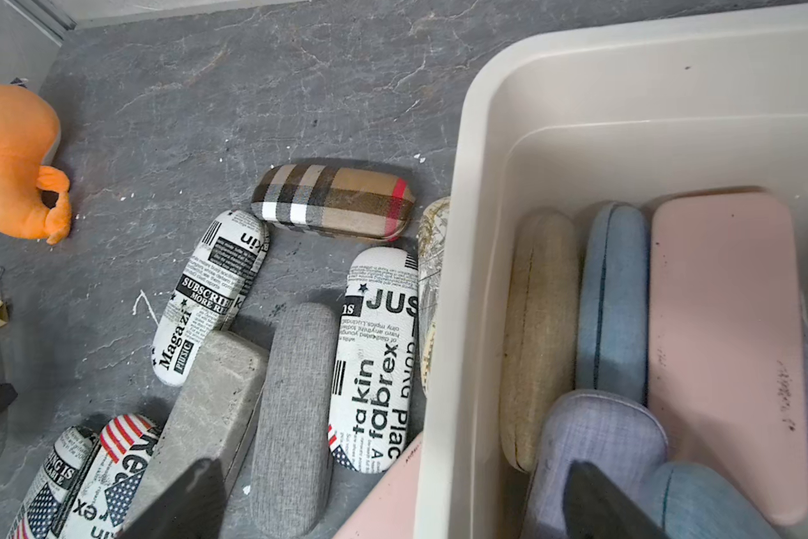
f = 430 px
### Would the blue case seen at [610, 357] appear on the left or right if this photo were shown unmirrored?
Right

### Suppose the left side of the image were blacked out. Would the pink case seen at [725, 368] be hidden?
No

